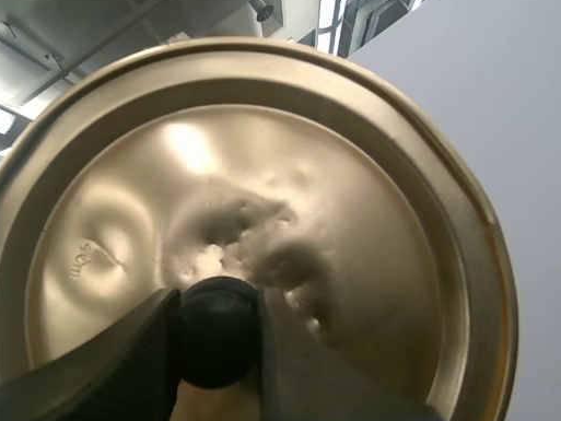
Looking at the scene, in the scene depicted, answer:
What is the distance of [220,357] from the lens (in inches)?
4.55

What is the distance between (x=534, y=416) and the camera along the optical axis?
345 mm

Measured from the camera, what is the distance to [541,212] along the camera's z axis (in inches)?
14.07

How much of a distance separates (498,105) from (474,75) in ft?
0.111

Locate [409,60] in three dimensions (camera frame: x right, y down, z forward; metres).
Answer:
(0.117, -0.137, 0.386)

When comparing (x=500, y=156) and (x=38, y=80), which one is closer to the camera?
(x=500, y=156)

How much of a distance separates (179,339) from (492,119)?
352mm

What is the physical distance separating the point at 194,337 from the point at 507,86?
37.2 cm

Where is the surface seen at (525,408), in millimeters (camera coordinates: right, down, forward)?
(194, 157, 346)

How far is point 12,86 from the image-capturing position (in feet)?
5.553

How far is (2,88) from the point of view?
1.676 metres

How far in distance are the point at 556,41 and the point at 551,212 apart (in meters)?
0.154

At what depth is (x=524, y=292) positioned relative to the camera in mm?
352

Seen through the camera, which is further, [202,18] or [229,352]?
[202,18]

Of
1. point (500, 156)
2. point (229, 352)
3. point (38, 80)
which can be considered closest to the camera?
point (229, 352)

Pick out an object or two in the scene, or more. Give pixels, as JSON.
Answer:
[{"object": "lid", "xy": [346, 148]}]

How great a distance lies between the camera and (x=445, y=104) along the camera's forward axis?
0.380 m

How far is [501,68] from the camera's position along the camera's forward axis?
0.378 meters
